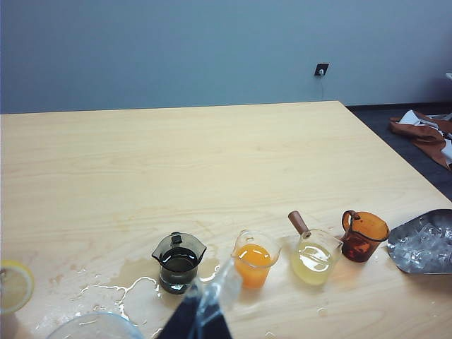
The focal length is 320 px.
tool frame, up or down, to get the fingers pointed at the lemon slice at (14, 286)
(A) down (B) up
A
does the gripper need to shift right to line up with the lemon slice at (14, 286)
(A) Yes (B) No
B
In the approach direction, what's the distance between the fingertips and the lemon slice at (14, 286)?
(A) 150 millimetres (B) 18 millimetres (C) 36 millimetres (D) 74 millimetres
A
